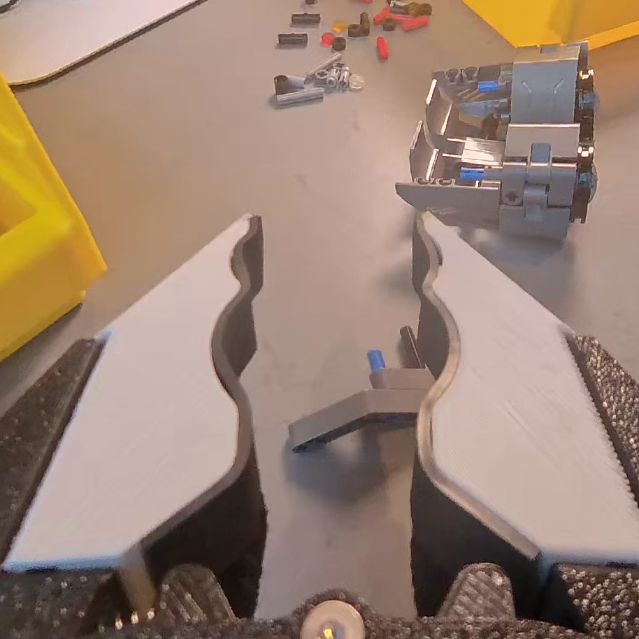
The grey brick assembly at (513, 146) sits 18.9 cm from the camera.
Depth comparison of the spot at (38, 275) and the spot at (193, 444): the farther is the spot at (38, 275).
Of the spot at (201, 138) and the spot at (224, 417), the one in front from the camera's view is the spot at (224, 417).
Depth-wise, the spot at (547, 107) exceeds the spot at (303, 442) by 3.3 cm.
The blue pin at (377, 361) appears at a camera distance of 18.5 cm.
